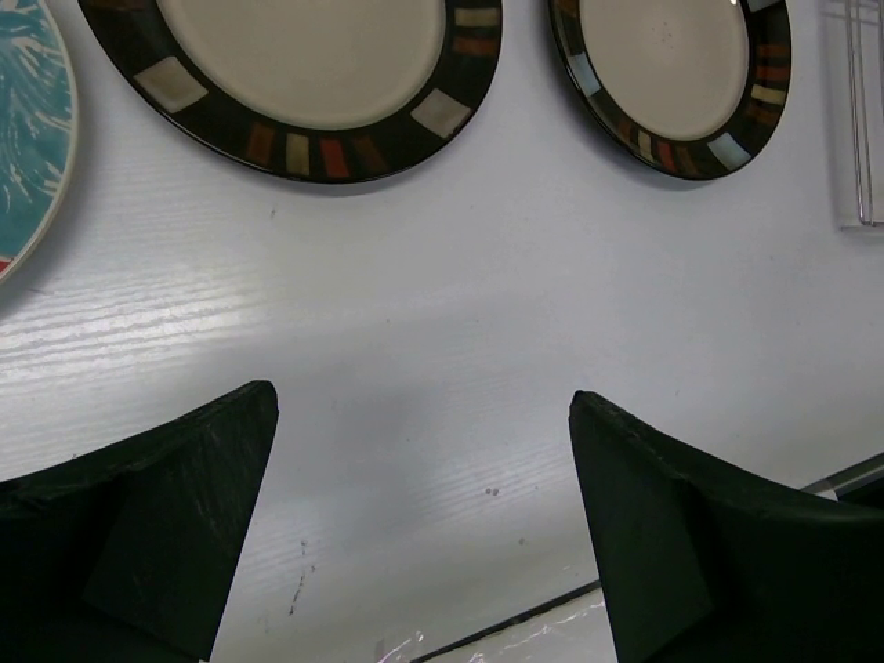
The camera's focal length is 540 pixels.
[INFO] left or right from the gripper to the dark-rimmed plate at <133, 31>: Left
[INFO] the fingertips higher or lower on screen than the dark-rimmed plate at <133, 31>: Lower
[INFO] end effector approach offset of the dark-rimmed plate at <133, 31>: 0.190 m
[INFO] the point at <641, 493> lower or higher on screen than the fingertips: Lower
